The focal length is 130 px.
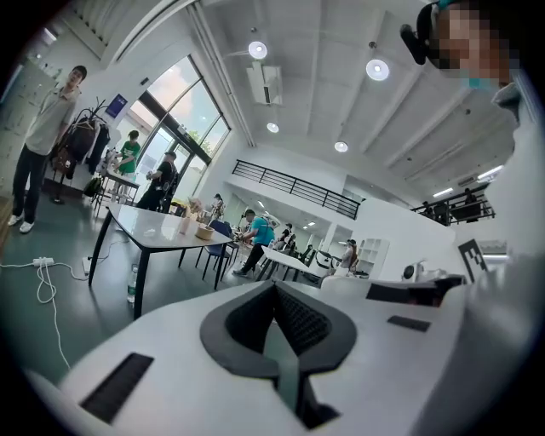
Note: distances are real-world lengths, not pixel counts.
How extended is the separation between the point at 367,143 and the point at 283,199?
16.086 feet

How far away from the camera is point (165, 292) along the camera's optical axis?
3.444 feet

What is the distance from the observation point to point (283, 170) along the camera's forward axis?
6.085m

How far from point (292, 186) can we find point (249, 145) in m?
3.533

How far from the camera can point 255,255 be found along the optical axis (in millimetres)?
2504

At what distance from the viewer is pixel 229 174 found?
6.422 meters

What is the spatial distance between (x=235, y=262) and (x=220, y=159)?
4.595 meters

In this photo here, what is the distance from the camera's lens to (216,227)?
6.959 feet

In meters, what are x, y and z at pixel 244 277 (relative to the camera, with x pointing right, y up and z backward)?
(-0.556, -1.202, -2.430)

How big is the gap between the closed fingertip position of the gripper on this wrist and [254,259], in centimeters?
253.8

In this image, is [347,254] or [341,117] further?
[341,117]

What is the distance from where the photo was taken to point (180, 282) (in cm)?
135.6

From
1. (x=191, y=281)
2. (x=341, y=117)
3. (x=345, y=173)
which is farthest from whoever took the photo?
(x=345, y=173)

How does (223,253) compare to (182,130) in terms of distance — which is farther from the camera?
(182,130)

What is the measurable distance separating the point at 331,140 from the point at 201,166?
6328 millimetres

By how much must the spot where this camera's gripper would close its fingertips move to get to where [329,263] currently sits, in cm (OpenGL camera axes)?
(200.2, -157.9, -410.4)

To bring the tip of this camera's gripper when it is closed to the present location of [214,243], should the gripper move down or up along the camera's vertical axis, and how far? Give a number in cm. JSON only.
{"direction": "down", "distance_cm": 17.9}

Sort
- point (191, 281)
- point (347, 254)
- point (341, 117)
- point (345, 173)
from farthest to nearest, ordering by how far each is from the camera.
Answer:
point (345, 173)
point (341, 117)
point (347, 254)
point (191, 281)

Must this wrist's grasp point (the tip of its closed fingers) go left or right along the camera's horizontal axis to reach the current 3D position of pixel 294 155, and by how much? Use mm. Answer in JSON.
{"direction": "right", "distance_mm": 1097}

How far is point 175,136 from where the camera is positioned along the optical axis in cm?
308.8

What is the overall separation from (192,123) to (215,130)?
1.342 m

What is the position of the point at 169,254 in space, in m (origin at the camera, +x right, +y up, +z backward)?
(-1.803, -0.639, -1.852)

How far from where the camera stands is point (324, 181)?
227.07 inches

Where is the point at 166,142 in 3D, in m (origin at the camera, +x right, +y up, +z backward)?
(-3.238, 2.300, -2.946)

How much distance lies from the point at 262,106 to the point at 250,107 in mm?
626

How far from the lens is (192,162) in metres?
4.322
